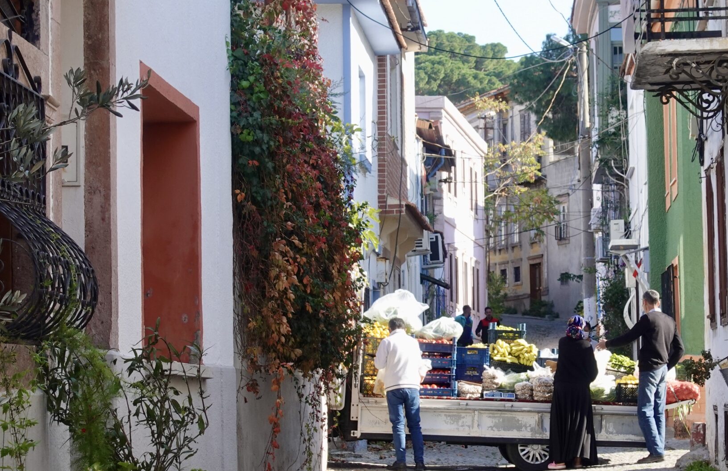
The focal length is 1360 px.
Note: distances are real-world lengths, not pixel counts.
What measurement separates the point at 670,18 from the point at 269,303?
435cm

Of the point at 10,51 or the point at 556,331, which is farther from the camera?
the point at 556,331

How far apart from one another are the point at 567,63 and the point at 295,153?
56.4ft

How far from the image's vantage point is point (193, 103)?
9438 millimetres

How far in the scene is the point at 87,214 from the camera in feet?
24.0

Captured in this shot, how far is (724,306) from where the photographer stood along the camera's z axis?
13.1 meters

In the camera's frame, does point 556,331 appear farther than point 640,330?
Yes

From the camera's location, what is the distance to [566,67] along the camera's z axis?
2492 centimetres

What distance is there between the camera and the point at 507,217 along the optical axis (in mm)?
45506

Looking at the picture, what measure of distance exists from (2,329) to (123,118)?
3767 mm

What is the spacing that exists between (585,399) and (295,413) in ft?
11.4

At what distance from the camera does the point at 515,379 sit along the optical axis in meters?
15.9

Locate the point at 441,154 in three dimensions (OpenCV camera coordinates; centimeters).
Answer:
(215, -225, 3763)

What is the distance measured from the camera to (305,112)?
1145 cm

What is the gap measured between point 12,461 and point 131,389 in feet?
6.05

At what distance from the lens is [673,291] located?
2038 cm

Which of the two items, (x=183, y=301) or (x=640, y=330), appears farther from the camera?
(x=640, y=330)

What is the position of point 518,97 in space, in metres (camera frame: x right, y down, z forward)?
(5.41, -4.82, 47.16)

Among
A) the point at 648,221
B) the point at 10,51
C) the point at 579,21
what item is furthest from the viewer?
the point at 579,21

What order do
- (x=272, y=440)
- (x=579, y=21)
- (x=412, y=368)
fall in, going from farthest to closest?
1. (x=579, y=21)
2. (x=412, y=368)
3. (x=272, y=440)

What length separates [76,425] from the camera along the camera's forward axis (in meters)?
6.23

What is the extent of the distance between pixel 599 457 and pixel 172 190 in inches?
339

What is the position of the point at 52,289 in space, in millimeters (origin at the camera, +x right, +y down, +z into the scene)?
(-1193, 208, 5289)
